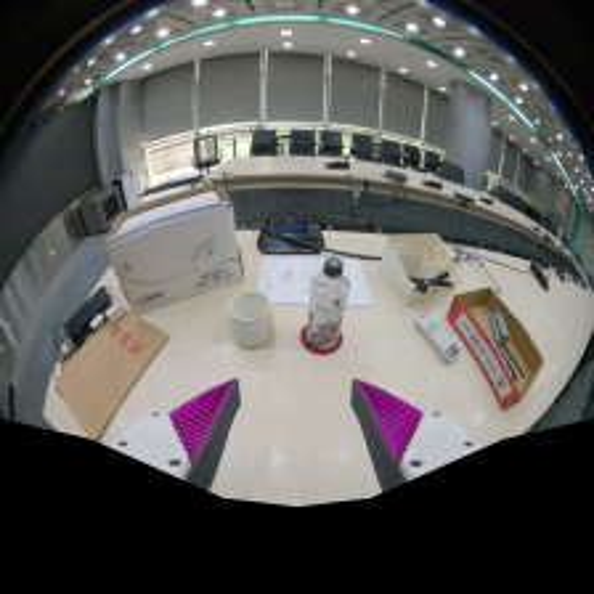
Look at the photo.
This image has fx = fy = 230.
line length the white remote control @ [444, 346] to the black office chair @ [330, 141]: 489.4 cm
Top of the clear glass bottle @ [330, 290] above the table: 19.2 cm
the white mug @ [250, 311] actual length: 11.4 cm
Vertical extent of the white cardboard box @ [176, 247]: 22.7 cm
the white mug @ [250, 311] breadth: 7.4 cm
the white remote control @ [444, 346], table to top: 2.6 cm
